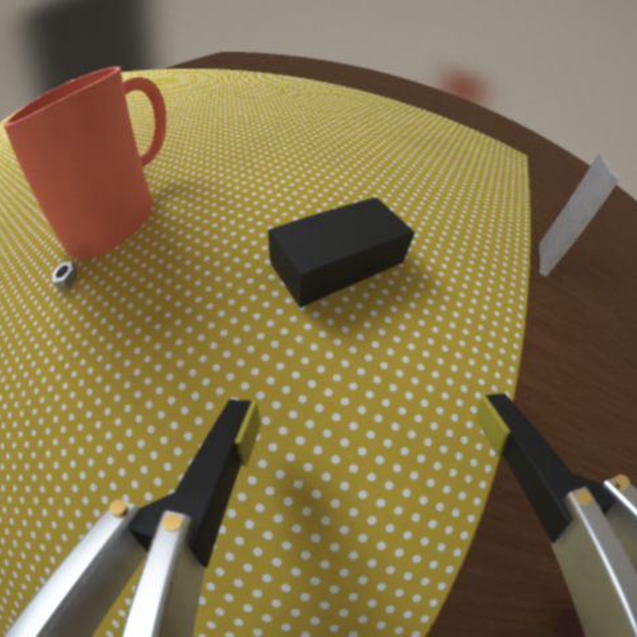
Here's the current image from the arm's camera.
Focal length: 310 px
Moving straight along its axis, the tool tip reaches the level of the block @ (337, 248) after 6 cm.
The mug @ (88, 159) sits 19 cm from the gripper's fingertips.
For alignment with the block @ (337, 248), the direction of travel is left.
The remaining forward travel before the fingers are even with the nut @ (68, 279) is 5 cm.
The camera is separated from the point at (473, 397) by 14 cm.
